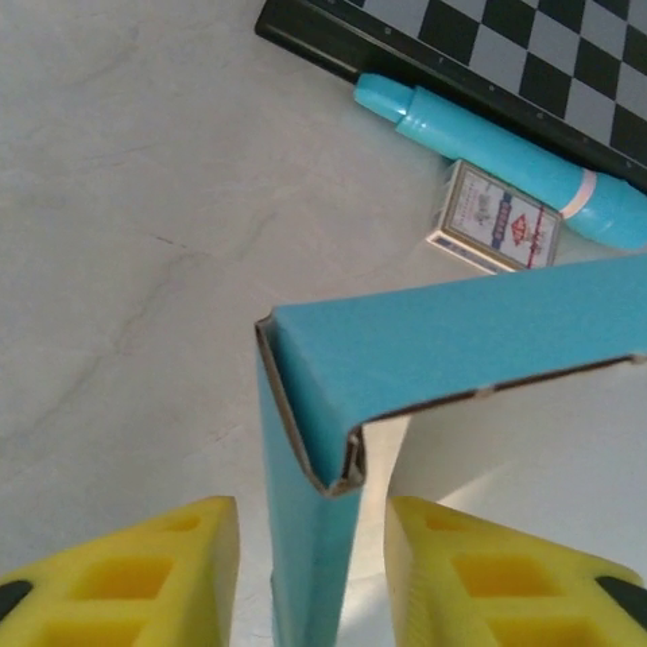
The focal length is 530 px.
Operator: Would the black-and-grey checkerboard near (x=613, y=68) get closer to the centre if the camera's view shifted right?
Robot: yes
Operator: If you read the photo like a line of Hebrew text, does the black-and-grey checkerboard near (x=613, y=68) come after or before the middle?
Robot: before
